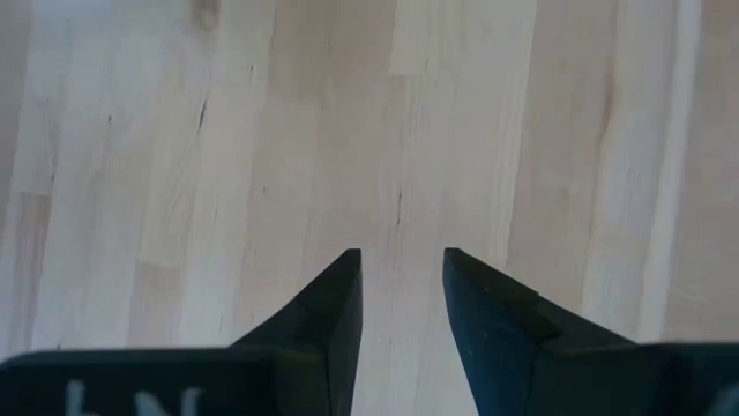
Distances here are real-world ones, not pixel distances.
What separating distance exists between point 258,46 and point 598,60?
24.1 cm

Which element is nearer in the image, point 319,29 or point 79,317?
point 319,29

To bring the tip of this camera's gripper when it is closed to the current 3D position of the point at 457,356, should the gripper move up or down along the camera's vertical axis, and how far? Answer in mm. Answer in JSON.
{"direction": "down", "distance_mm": 80}

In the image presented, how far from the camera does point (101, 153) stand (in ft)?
1.04

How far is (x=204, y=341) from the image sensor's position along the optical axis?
0.29 meters

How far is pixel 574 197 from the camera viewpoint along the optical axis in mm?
240

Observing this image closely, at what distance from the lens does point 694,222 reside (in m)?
0.23

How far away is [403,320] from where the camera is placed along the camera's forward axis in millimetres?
260

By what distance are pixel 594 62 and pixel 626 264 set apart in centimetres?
13.0

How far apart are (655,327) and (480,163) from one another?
0.479ft

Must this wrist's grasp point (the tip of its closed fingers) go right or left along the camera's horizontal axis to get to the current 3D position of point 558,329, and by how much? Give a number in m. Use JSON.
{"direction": "right", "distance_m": 0.021}

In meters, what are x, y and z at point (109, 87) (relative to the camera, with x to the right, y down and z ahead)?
(-0.222, -0.105, 0.318)

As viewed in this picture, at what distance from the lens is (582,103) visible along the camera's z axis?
0.789 ft

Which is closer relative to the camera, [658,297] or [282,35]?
[658,297]

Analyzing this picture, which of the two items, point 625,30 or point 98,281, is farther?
point 98,281

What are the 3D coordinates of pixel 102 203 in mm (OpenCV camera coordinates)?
(-227, -5, 315)

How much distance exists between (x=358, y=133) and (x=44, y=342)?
1.079ft

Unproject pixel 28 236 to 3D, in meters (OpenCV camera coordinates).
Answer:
(-0.304, 0.024, 0.331)

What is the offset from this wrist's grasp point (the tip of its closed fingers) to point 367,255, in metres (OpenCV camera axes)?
(-0.011, 0.014, 0.157)

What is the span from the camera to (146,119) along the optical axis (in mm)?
309

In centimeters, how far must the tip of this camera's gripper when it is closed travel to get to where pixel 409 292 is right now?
15.6

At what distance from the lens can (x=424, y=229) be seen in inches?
10.19

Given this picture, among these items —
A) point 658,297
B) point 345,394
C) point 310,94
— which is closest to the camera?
point 345,394

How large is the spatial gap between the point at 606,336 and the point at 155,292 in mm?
325

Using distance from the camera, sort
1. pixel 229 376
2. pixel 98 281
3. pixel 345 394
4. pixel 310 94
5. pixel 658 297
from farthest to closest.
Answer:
pixel 98 281 → pixel 310 94 → pixel 658 297 → pixel 345 394 → pixel 229 376

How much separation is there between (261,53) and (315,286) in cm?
26.0

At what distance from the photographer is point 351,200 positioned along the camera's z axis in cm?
27.0
